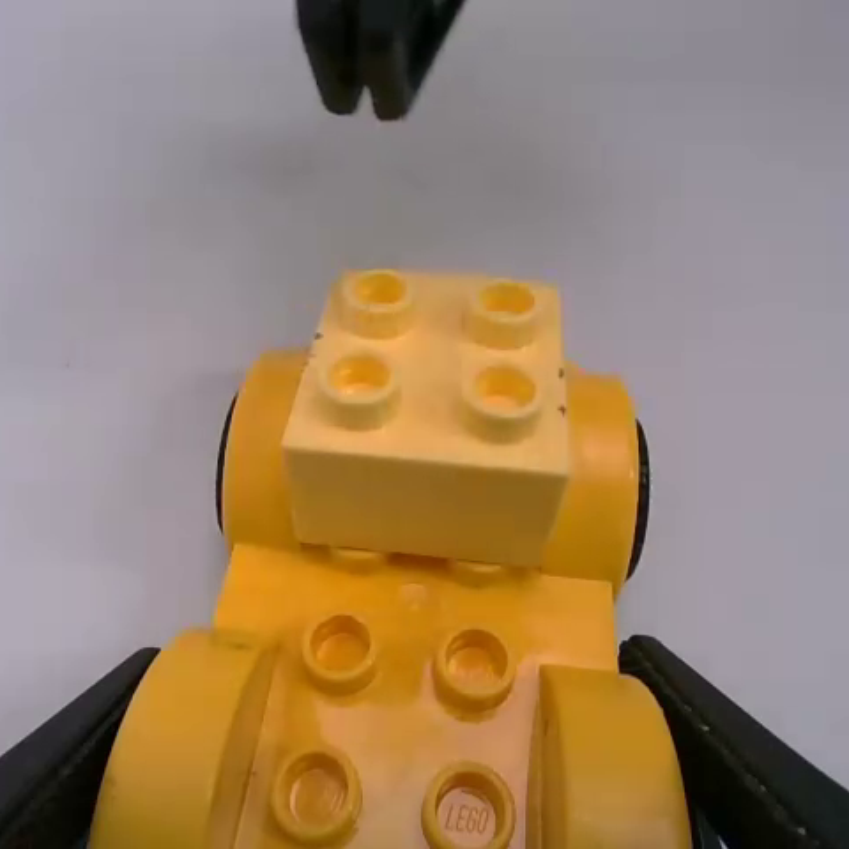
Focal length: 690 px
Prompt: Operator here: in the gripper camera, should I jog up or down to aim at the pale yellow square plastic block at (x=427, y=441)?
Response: up

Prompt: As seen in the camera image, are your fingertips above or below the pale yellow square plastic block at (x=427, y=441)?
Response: below

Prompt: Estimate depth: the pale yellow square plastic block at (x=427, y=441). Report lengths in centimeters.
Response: 7.7 cm

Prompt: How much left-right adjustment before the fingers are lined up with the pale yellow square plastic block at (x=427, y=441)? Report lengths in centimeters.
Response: 0.4 cm to the right

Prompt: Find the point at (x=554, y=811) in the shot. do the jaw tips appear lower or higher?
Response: higher

